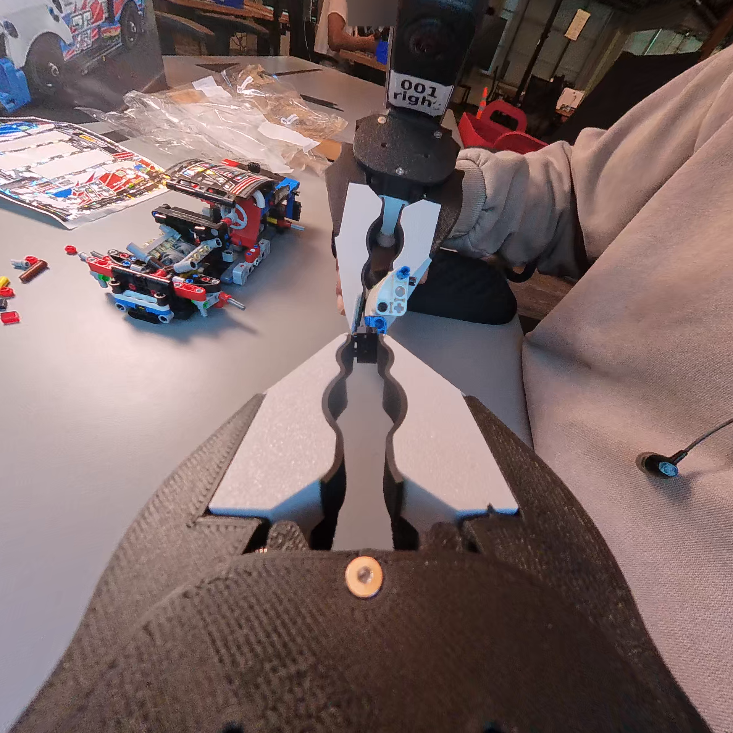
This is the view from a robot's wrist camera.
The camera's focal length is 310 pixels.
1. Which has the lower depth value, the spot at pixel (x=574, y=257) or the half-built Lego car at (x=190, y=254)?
the half-built Lego car at (x=190, y=254)
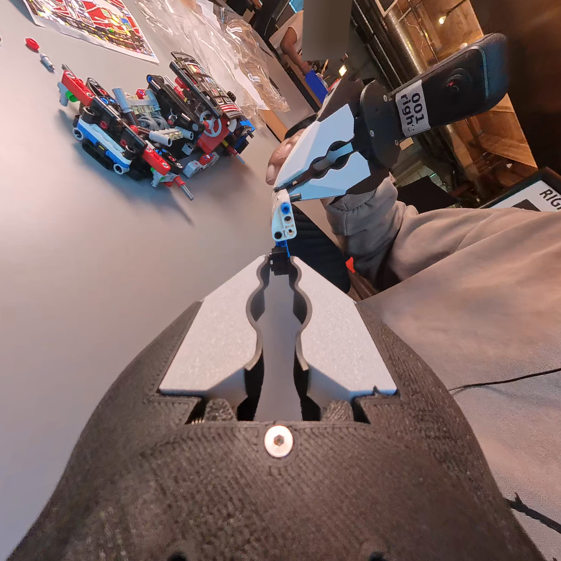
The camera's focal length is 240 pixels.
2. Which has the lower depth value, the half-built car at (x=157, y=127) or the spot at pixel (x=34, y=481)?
the spot at pixel (x=34, y=481)
